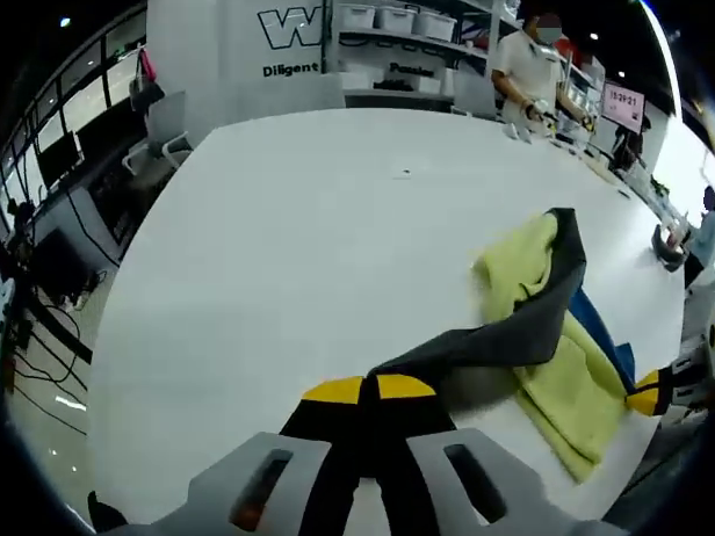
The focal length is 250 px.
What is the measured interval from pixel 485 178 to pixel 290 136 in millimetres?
468

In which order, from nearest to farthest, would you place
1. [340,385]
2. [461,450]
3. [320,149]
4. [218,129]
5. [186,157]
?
[461,450] → [340,385] → [320,149] → [218,129] → [186,157]

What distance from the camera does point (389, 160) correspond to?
43.4 cm

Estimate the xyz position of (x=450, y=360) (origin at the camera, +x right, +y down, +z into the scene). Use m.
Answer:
(0.046, 0.045, 0.109)

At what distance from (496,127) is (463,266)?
39.87 inches

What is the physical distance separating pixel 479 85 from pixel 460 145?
1914 mm

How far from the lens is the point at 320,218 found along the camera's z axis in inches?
11.81

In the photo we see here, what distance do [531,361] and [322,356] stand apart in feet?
0.514

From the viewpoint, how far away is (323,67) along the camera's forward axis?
1.798 m

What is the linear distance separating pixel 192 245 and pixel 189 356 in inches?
6.16

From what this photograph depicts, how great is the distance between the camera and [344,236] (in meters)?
0.279

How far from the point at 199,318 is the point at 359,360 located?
155mm

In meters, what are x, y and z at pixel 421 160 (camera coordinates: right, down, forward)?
(0.127, -0.213, 0.446)

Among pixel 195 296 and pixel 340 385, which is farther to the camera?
pixel 195 296

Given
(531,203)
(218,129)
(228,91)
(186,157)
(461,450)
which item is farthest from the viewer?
(228,91)

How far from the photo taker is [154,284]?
219 millimetres

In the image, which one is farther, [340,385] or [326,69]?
[326,69]

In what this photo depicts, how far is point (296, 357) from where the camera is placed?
18.1 centimetres

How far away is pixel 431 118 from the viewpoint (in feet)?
2.474

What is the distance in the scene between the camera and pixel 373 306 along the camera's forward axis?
0.709ft

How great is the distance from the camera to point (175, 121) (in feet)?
3.882

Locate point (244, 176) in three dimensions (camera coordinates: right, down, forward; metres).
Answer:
(-0.202, -0.162, 0.386)

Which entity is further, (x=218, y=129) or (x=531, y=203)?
(x=218, y=129)
